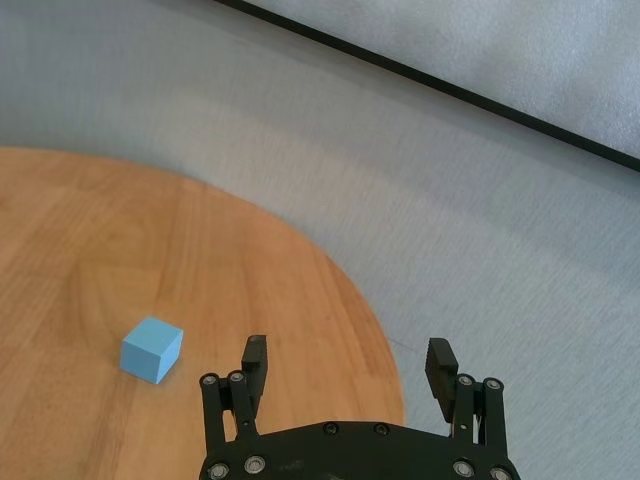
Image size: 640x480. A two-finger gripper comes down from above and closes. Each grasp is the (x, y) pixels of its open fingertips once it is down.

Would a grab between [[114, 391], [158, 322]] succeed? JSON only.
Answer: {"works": true}

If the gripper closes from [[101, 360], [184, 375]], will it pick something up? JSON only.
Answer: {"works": true}

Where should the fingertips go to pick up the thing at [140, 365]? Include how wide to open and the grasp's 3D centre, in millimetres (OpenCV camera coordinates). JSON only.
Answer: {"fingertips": [[119, 343], [183, 372]], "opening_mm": 53, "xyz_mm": [-125, 86, 291]}

